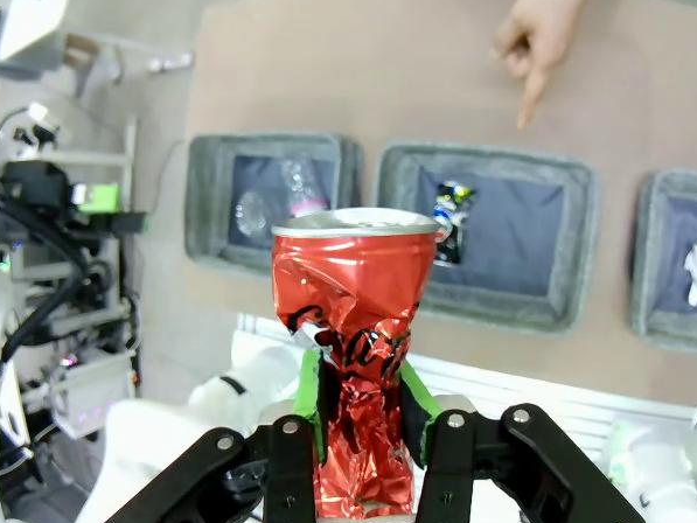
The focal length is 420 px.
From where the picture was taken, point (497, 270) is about 57.9 cm away.
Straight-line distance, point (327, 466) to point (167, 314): 219.5 cm.
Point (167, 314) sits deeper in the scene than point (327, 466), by 197.0 cm.
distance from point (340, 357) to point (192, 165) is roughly 64.3 cm
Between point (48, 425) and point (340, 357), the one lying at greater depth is point (48, 425).
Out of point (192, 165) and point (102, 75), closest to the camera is point (192, 165).
